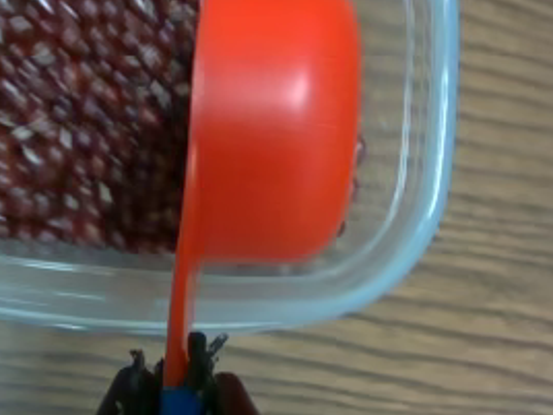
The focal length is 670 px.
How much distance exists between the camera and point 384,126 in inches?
9.65

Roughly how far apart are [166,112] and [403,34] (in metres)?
0.109

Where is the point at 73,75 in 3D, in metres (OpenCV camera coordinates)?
(-0.054, -0.035, 0.170)

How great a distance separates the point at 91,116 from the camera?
17.3cm

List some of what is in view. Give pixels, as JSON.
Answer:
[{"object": "orange-red plastic scoop", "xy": [267, 102]}]

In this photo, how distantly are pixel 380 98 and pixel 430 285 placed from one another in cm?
7.0

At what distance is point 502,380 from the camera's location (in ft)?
0.864

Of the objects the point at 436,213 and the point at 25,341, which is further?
the point at 25,341

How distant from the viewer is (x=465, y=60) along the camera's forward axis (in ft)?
0.859

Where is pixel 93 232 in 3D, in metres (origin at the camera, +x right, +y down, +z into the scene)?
(-0.049, 0.007, 0.177)

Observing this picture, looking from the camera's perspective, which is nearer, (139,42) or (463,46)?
(139,42)

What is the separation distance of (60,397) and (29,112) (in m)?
0.091

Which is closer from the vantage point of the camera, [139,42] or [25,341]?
[139,42]

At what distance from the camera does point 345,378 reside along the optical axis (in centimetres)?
23.9

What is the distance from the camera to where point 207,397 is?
0.083 metres

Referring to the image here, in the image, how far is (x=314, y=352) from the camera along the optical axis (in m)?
0.235

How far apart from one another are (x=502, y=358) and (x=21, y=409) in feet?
0.566

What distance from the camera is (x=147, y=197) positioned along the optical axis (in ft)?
0.600
